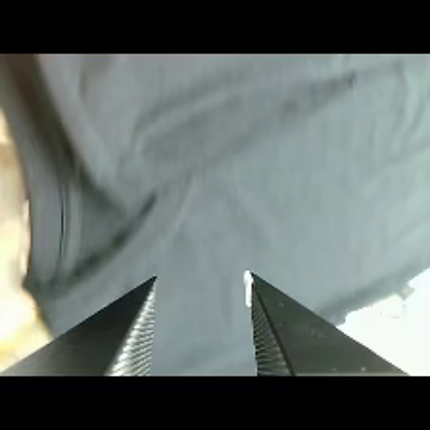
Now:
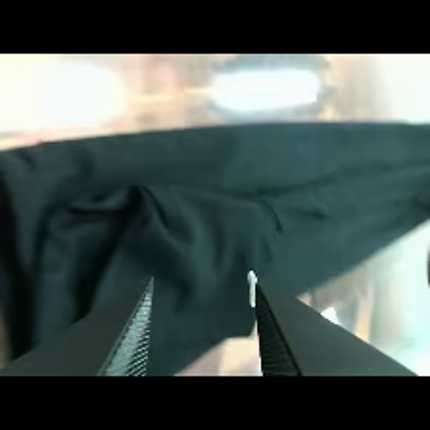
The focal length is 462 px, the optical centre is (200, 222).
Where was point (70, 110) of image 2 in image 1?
out of view
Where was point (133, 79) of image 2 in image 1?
out of view
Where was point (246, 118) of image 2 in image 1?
out of view
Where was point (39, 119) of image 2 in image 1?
out of view
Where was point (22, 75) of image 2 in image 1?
out of view
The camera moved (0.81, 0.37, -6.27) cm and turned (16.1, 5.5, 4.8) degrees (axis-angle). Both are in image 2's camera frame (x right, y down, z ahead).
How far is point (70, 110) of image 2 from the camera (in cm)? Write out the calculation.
Same point in image 1: out of view, so can't triangulate
Depth by eye ≈ 28.6 cm
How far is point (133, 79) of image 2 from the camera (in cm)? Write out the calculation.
Same point in image 1: out of view, so can't triangulate
Depth by eye ≈ 31.7 cm
